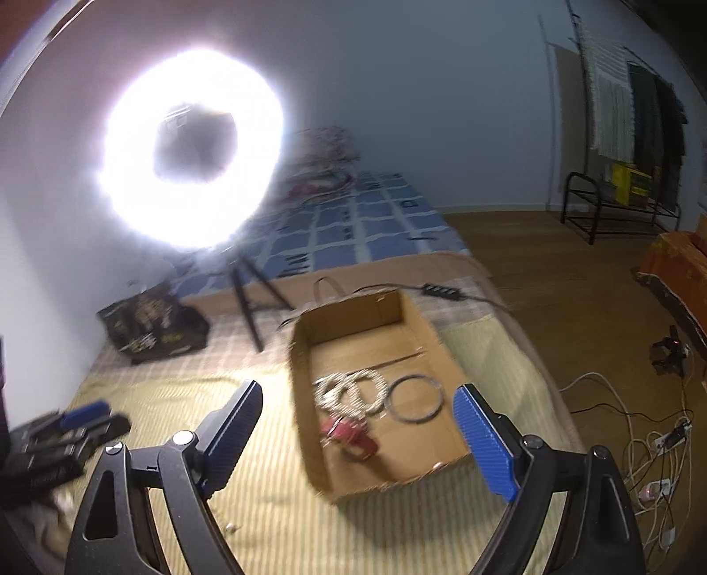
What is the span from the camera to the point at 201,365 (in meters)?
0.428

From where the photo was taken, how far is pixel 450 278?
0.514 m

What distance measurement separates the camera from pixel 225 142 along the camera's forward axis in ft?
0.908

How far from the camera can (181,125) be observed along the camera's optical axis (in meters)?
0.249

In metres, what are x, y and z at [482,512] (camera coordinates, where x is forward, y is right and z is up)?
(0.196, 0.129, -0.208)

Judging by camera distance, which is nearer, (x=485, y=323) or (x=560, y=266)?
(x=485, y=323)

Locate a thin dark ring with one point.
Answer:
(416, 399)

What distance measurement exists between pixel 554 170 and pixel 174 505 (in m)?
2.249

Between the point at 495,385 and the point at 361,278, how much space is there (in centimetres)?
34.3

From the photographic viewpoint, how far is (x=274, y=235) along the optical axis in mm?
891

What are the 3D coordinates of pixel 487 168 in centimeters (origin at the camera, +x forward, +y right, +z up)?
(144.6, 85.7, 90.5)

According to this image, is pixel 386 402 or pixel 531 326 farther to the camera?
pixel 531 326

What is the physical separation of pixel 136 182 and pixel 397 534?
1.845 feet

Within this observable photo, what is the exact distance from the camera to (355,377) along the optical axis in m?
0.352

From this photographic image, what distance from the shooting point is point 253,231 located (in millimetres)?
963

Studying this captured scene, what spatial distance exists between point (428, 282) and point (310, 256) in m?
0.340

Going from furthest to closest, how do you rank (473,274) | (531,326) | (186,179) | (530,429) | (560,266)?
(560,266) → (531,326) → (473,274) → (186,179) → (530,429)

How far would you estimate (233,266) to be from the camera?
404 mm
